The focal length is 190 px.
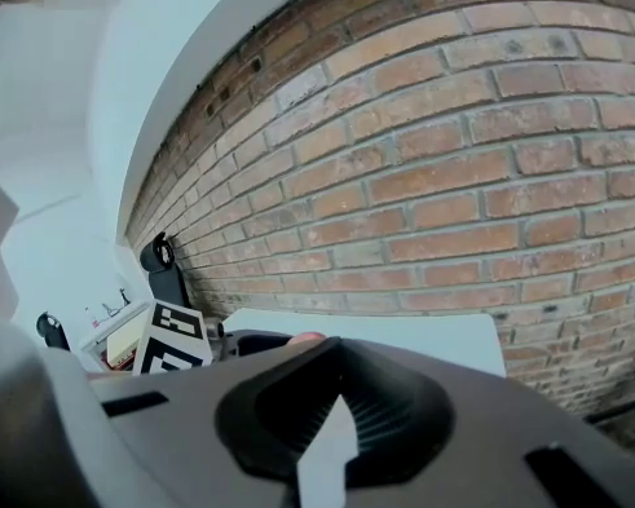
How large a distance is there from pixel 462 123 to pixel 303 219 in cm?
34.0

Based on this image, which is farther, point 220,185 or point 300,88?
point 220,185

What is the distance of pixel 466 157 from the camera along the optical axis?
8.48 inches

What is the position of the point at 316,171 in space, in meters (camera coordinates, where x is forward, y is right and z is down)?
(0.356, -0.005, -0.157)

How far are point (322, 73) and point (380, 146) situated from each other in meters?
0.174

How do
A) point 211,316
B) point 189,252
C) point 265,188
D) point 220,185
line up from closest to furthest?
point 265,188 → point 220,185 → point 189,252 → point 211,316

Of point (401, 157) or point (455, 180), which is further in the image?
point (401, 157)

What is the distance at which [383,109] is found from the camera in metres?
0.248

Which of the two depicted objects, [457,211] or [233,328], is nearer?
[457,211]

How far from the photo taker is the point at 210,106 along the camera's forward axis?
1.392ft

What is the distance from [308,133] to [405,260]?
11.78 inches

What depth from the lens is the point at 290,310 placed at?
58.7 centimetres

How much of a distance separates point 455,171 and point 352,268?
267 mm

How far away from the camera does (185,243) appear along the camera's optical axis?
80.4 centimetres

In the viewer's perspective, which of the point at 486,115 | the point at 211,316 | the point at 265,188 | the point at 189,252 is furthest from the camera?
the point at 211,316

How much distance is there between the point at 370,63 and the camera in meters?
0.224

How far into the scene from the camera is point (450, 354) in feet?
0.845

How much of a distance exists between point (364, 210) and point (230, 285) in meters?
0.594

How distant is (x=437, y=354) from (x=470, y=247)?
19.2cm

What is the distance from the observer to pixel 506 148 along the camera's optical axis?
0.582 ft

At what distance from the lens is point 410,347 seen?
0.314 meters

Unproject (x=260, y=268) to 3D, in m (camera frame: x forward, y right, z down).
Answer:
(0.574, -0.167, 0.042)

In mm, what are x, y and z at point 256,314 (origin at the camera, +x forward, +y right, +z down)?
(659, -211, 207)
